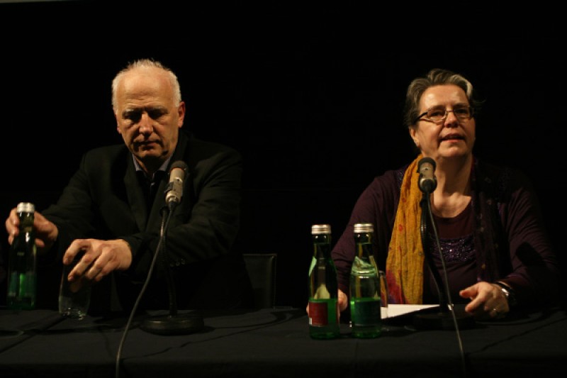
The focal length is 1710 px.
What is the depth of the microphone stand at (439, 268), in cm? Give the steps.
Opposite edges: (433, 188), (429, 329)
Physical span across the view ≈ 28.4 cm
Apparent span = √((433 − 429)² + (329 − 188)²) = 141 px
Distance from the camera = focal length × physical span ÷ apparent span = 1710 × 28.4 ÷ 141 = 344.4 cm
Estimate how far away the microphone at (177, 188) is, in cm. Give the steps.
Opposite edges: (180, 160), (171, 209)
Physical span across the view ≈ 10.2 cm
Apparent span = √((180 − 171)² + (209 − 160)²) = 50 px
Distance from the camera = focal length × physical span ÷ apparent span = 1710 × 10.2 ÷ 50 = 348.8 cm
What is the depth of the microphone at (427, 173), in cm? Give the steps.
Opposite edges: (426, 157), (428, 193)
Physical span across the view ≈ 7.4 cm
Apparent span = √((428 − 426)² + (193 − 157)²) = 36 px
Distance from the camera = focal length × physical span ÷ apparent span = 1710 × 7.4 ÷ 36 = 351.5 cm
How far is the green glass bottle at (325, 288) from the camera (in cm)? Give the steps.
Opposite edges: (318, 224), (324, 338)
Physical span across the view ≈ 22.8 cm
Apparent span = √((324 − 318)² + (338 − 224)²) = 114 px
Distance from the camera = focal length × physical span ÷ apparent span = 1710 × 22.8 ÷ 114 = 342.0 cm
